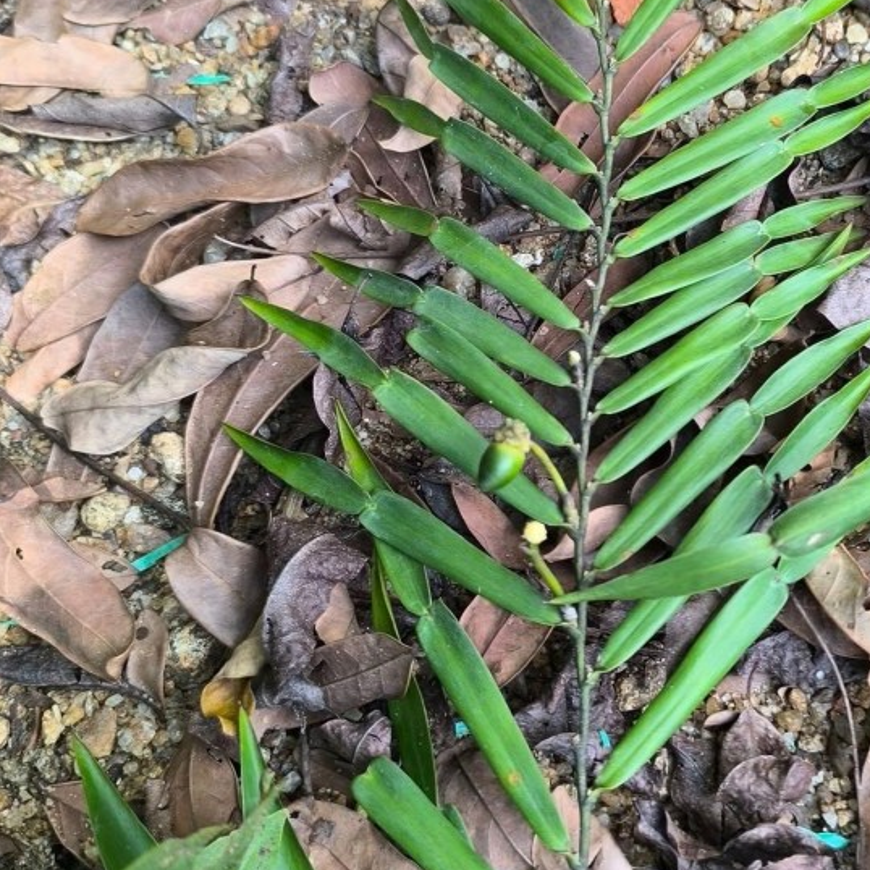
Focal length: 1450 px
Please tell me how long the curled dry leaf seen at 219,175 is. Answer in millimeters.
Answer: 67 mm, roughly.
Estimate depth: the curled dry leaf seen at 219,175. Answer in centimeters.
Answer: 34.2 cm.
